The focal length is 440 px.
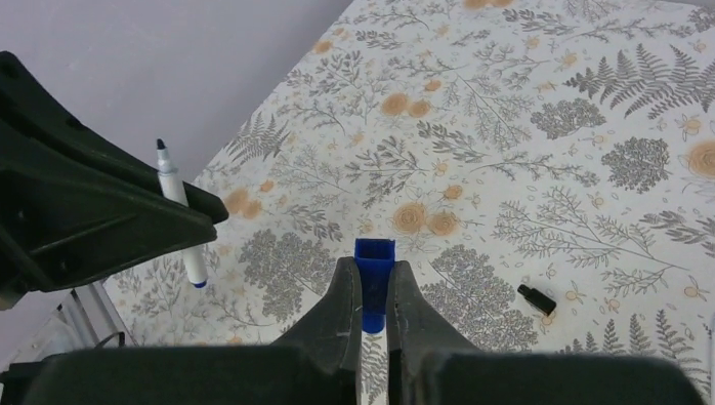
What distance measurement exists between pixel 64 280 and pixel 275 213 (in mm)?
381

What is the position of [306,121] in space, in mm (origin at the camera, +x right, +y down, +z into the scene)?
(-74, -119, 665)

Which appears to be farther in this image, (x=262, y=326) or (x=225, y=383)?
(x=262, y=326)

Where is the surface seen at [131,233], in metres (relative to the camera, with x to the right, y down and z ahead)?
(-0.107, 0.015, 0.216)

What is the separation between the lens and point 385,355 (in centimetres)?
7.1

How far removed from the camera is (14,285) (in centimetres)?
20.7

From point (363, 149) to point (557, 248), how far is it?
0.912 feet

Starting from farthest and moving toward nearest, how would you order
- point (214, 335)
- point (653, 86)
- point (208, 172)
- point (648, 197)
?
1. point (208, 172)
2. point (214, 335)
3. point (653, 86)
4. point (648, 197)

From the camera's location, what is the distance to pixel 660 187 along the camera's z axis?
0.38 m

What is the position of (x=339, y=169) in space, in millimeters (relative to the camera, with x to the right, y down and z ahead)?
(-23, -42, 582)

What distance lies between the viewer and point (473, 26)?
1.990 ft

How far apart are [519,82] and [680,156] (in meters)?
0.19

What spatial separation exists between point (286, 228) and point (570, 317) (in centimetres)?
34.8

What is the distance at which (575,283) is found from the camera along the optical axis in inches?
14.81

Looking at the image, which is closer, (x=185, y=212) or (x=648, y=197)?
(x=185, y=212)

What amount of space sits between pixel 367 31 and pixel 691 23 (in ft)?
1.43

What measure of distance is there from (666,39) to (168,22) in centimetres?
64.1

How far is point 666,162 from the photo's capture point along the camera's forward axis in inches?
15.46

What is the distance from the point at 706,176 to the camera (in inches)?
14.58

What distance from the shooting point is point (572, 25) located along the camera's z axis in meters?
0.53

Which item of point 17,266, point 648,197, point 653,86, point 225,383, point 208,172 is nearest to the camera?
point 225,383

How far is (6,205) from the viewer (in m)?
0.20

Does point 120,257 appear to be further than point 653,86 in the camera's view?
No
